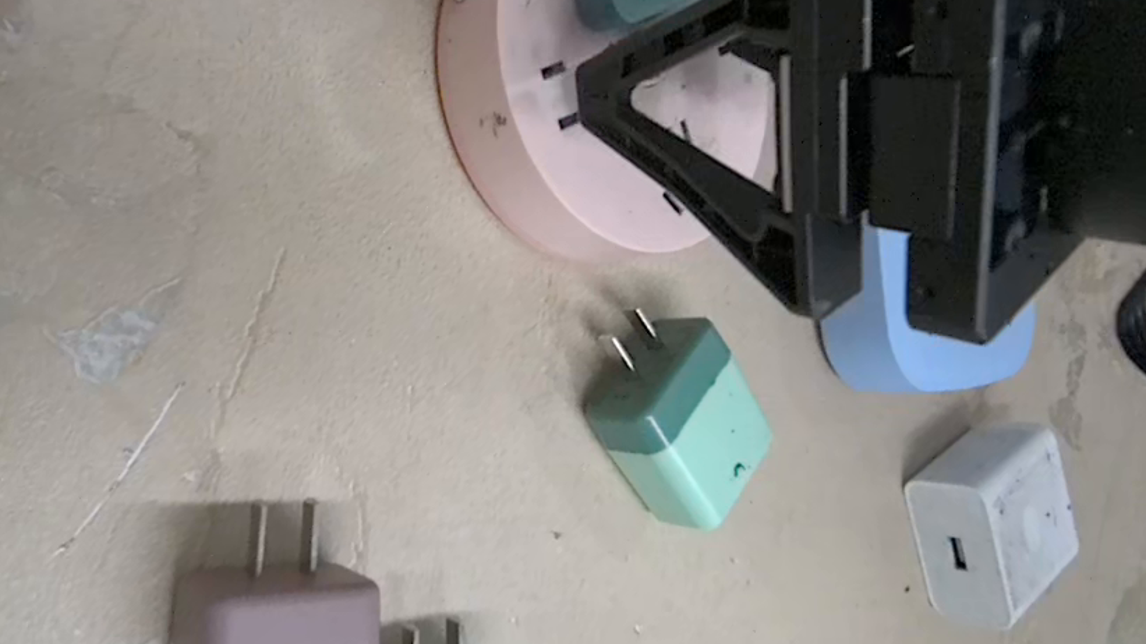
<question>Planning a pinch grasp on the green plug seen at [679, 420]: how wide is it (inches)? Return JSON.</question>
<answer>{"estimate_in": 1.7}</answer>
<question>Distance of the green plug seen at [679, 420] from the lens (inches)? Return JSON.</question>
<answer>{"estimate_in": 10.2}</answer>
